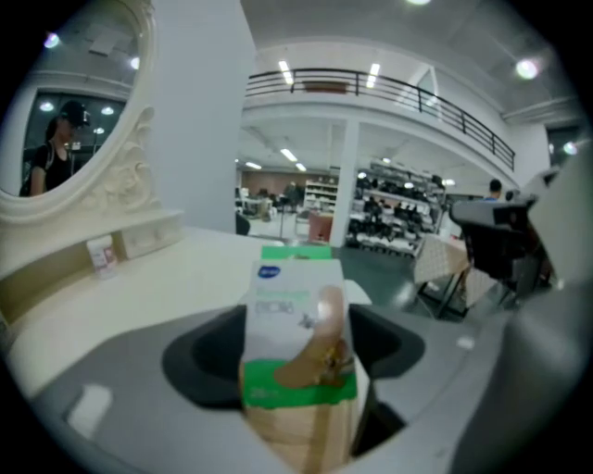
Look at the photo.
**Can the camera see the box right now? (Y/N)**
Y.

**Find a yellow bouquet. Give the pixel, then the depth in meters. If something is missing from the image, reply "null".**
null

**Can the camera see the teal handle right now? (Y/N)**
N.

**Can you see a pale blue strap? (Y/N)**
N.

